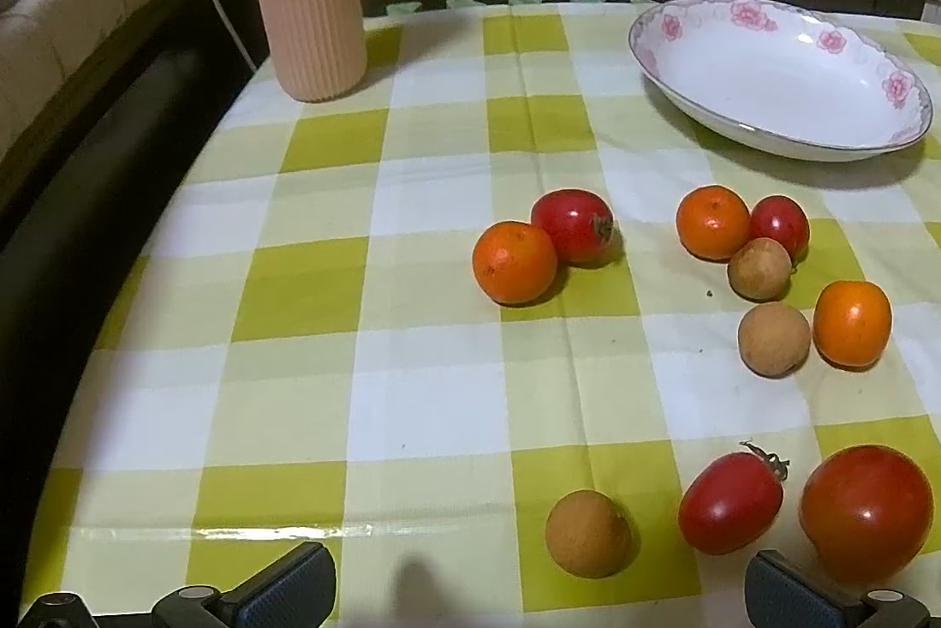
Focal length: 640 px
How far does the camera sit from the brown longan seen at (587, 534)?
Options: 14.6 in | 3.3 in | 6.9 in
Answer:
6.9 in
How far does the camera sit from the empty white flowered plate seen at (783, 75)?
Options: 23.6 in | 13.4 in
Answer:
13.4 in
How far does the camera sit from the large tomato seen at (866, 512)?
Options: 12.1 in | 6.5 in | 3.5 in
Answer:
6.5 in
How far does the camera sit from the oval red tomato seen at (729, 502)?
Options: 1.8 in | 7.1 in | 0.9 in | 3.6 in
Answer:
7.1 in
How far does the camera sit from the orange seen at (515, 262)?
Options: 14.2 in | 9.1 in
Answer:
9.1 in
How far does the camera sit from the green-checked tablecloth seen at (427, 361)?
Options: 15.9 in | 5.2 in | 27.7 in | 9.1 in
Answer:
9.1 in
